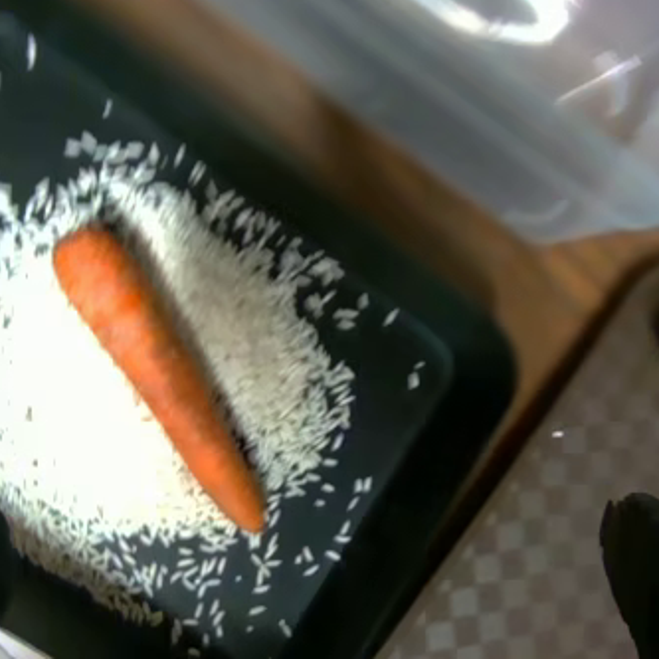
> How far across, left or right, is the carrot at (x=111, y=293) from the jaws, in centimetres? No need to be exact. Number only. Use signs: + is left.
+7
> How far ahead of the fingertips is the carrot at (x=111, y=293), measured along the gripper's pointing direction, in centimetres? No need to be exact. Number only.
14
